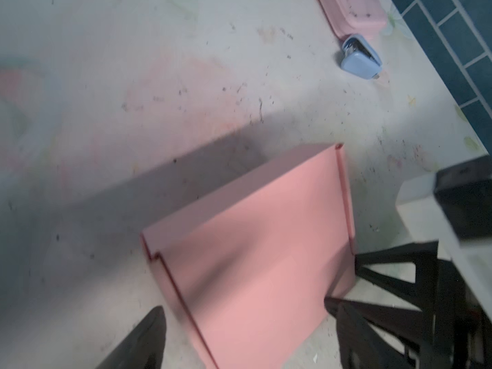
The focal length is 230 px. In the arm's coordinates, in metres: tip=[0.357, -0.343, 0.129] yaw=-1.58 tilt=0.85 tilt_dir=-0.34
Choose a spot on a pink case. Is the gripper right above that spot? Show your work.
Pink case: pixel (355, 12)
Going straight down, the gripper lands at: (217, 299)
Gap right in the picture ~ 0.188 m
Gap up in the picture ~ 0.334 m
Picture right, in the arm's axes = (cos(yaw), sin(yaw)) = (cos(-1.58), sin(-1.58)) = (-0.009, -1.000)
Picture up, in the arm's axes = (-sin(yaw), cos(yaw)) = (1.000, -0.009)
Move = gap right * picture right + gap up * picture up = 0.188 * (-0.009, -1.000) + 0.334 * (1.000, -0.009) = (0.332, -0.191) m
Goal = tip + move = (0.357, -0.343) + (0.332, -0.191) = (0.689, -0.534) m
Distance to move = sqrt(0.332**2 + (-0.191)**2) = 0.383 m
Lined up (within 0.02 m)? 0.383 >= 0.02, so no
